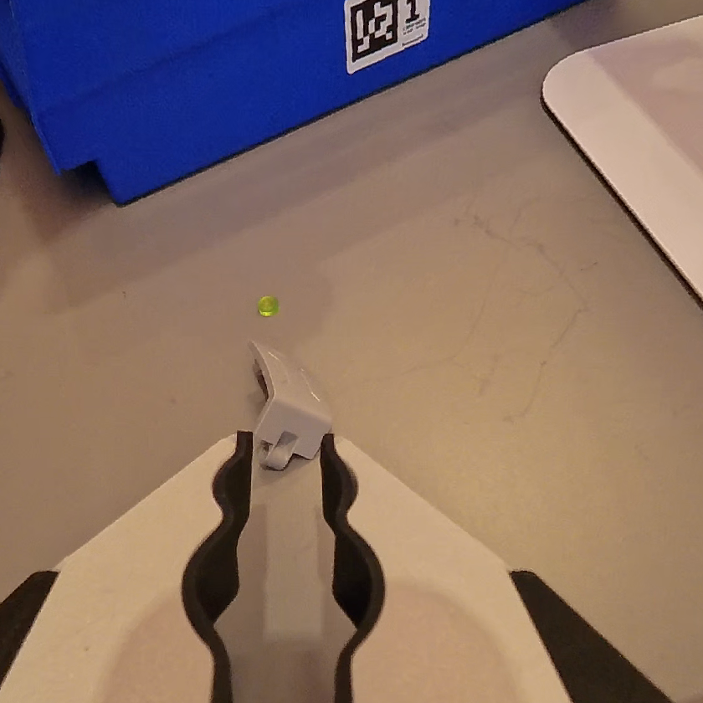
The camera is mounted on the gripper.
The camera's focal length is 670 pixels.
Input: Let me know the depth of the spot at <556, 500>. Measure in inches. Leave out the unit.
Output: 8.0
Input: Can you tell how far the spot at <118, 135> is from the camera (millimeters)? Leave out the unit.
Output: 287
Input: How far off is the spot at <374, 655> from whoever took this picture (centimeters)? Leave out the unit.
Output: 7.5
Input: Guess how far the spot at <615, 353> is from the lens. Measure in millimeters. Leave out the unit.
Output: 239
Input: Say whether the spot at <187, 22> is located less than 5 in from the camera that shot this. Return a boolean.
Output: False
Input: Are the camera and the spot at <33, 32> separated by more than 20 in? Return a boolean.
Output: False
